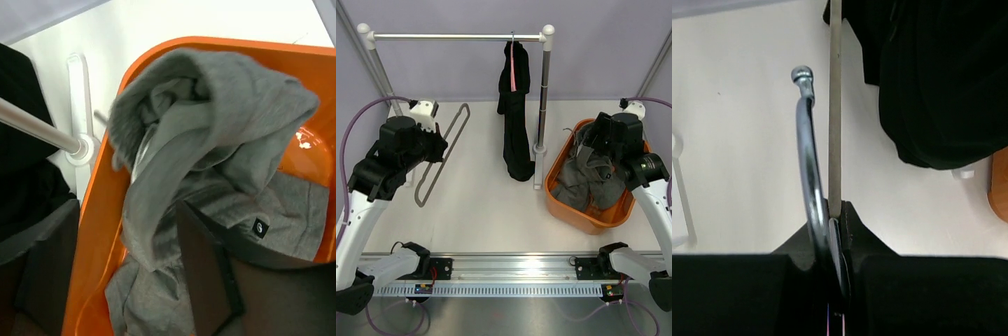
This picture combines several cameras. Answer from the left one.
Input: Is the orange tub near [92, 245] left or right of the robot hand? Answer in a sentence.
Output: Relative to the end effector, the orange tub near [92, 245] falls on the left.
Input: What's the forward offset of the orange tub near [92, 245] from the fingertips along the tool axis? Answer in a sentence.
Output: Only counting the approach direction, the orange tub near [92, 245] is forward of the fingertip plane by 2.3in.
